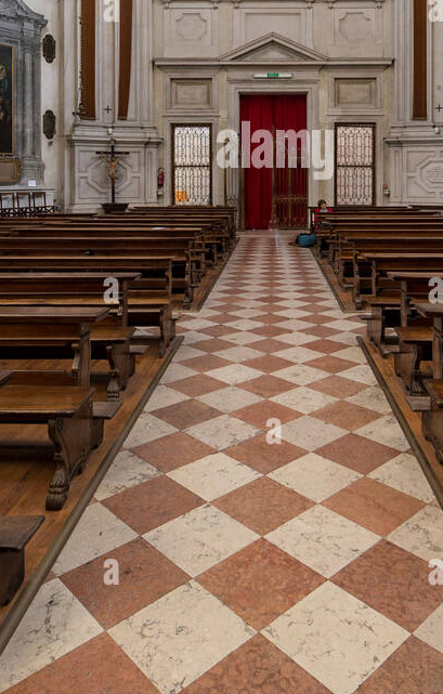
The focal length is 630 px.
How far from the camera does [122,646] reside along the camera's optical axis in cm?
224

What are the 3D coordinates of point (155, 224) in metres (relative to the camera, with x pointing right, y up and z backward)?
(-0.90, 1.72, -8.58)

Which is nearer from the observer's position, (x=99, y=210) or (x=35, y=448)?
(x=35, y=448)

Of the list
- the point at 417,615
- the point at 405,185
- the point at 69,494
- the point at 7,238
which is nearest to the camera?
the point at 417,615

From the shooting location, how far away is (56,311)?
10.7ft

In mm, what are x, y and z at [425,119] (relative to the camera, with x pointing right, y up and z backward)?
(5010, 5587, -14413)

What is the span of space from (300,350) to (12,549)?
3.29 meters

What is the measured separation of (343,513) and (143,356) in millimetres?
2681

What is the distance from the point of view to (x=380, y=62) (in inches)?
580

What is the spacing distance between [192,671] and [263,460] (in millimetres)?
1369

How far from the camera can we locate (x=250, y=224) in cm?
1661

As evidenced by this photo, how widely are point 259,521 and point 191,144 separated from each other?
47.5 feet

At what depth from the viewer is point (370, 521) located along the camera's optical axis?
2840 millimetres

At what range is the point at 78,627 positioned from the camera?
2.33 meters

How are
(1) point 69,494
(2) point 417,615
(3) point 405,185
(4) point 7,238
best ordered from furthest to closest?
(3) point 405,185
(4) point 7,238
(1) point 69,494
(2) point 417,615

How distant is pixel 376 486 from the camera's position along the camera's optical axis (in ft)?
10.2

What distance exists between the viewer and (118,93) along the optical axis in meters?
14.9

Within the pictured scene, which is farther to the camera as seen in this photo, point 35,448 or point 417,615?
point 35,448

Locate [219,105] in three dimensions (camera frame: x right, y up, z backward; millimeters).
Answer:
(-85, 6287, -15527)

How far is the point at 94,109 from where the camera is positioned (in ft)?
48.6

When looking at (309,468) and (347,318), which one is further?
(347,318)

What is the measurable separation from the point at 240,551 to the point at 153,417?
1.46 metres

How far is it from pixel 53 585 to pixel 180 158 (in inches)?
580
